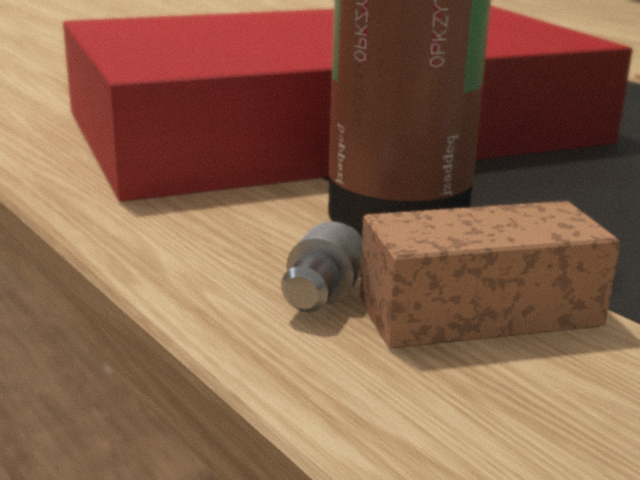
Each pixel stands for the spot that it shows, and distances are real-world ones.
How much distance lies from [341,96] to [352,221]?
0.137ft

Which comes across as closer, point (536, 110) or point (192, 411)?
point (192, 411)

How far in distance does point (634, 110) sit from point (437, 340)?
0.888 feet

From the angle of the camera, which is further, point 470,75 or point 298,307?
point 470,75

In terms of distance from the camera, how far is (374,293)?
24.0cm

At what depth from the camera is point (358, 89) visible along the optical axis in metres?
0.279

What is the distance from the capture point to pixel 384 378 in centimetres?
21.8

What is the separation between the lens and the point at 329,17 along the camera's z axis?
0.428 m

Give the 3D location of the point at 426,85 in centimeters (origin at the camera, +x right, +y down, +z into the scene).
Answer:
(3.3, -4.7, 27.2)

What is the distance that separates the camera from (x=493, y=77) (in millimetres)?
359

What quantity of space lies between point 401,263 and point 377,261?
0.015m

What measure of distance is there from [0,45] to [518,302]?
0.435 metres

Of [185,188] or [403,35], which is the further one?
[185,188]

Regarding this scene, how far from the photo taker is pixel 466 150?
0.289 metres

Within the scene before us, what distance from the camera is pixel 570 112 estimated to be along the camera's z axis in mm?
381

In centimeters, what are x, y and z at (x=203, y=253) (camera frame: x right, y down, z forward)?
(-3.7, 0.4, 28.2)

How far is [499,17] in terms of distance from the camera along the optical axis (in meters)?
0.439
